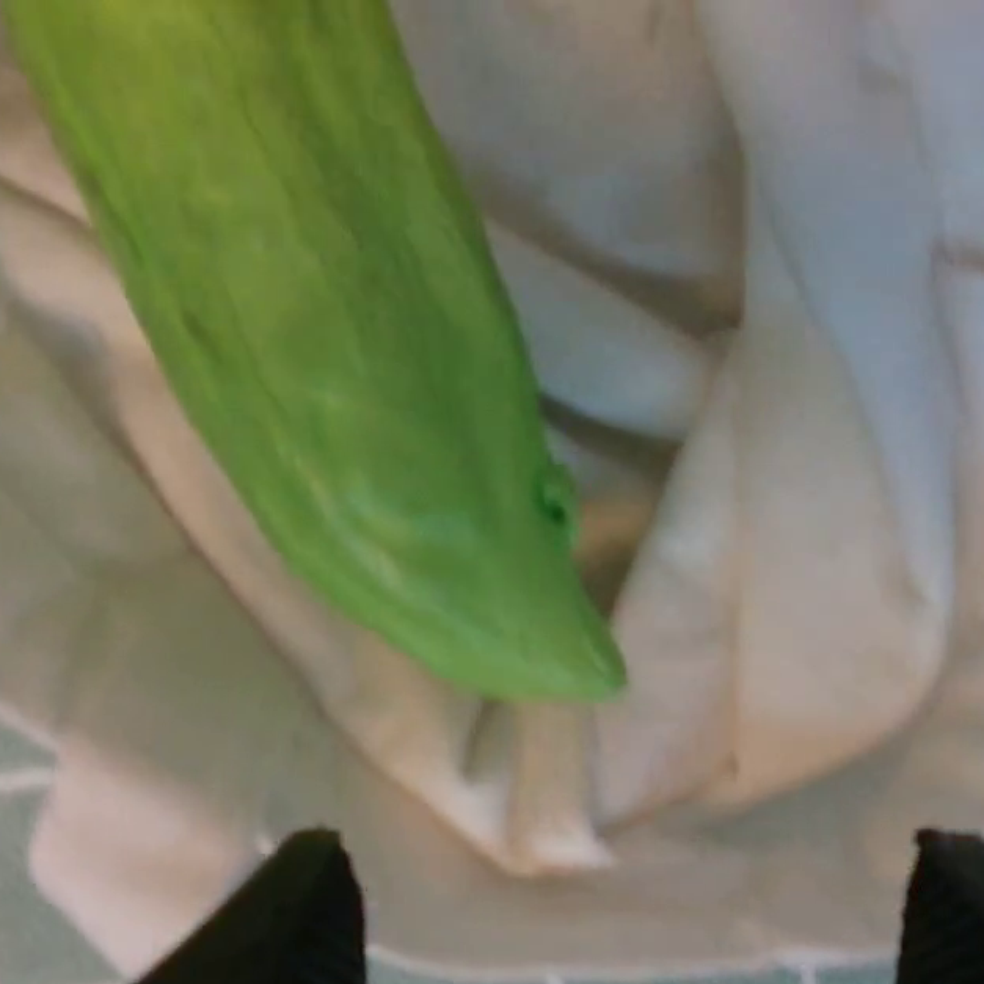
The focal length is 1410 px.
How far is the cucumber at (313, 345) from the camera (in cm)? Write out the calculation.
Actual size ≈ 4.1 cm
Endpoints: (181, 402), (492, 268)
Apparent size = √((492 − 181)² + (402 − 268)²) = 339 px
Depth = focal length × actual size / apparent size = 1410 × 4.1 / 339 = 17.1 cm
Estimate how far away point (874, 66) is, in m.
0.163
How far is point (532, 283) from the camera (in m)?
0.213
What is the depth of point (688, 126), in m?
0.215
